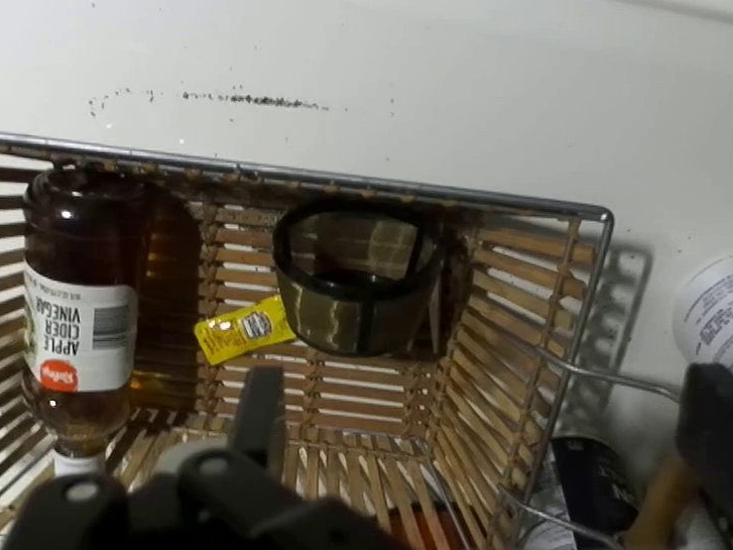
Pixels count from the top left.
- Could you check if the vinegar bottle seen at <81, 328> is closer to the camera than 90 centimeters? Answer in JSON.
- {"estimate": true}
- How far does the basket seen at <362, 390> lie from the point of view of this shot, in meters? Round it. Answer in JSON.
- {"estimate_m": 0.50}
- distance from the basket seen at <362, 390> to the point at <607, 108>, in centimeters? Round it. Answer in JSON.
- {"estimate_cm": 23}
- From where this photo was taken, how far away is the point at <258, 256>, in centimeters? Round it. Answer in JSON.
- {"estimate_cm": 44}
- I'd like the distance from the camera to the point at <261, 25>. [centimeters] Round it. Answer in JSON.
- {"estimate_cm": 39}
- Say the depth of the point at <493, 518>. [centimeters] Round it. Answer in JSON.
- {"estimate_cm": 45}
